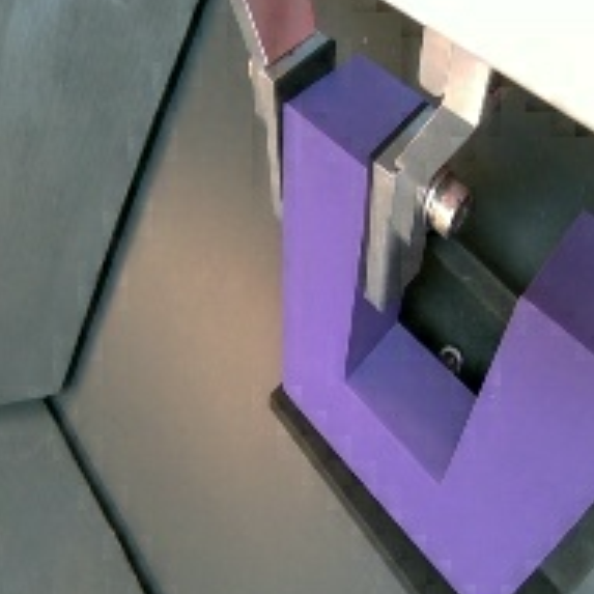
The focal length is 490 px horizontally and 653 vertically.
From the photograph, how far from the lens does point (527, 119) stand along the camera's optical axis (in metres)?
0.185

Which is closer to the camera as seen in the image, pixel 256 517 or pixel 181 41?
pixel 256 517

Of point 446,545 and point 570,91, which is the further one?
point 446,545

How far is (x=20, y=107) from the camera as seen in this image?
0.277m

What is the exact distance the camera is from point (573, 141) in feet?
0.578

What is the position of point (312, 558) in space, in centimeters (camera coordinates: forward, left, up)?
(23.3, -0.8, -9.6)

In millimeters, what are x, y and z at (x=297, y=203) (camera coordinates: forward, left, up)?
(144, 0, 20)

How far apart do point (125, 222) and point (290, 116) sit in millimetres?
206

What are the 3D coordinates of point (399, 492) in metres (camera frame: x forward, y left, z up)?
(0.164, -0.036, -0.051)

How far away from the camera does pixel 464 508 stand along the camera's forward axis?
140 mm

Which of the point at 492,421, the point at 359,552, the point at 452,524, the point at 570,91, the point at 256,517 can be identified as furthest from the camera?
the point at 256,517

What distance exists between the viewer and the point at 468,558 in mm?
148

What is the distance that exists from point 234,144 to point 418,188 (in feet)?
0.564

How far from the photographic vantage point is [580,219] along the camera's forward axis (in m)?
0.110

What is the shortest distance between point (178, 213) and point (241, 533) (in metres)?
0.139

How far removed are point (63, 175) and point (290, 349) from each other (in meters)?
0.184

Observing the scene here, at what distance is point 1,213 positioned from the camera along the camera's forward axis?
0.965ft

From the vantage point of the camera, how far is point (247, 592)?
255 mm

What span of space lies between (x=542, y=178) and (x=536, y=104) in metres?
0.022

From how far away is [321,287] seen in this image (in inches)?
5.95

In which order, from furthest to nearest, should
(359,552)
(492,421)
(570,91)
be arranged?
(359,552)
(492,421)
(570,91)

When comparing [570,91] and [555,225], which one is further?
[555,225]
